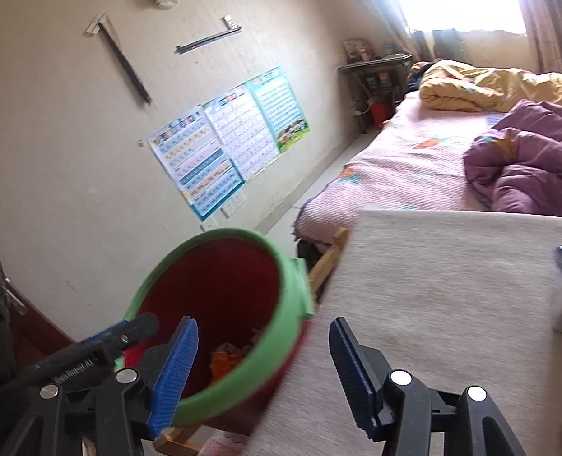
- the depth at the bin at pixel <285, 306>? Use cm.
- It's roughly 23.0 cm from the lens.
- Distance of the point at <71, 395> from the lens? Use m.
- Roughly 0.059 m from the viewpoint.
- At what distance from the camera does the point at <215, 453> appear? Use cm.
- It's roughly 50.9 cm from the lens.
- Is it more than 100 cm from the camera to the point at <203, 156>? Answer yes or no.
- yes
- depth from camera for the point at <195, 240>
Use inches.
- Close to 14.3 in.
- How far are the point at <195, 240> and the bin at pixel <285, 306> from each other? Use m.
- Somewhere around 0.186 m.
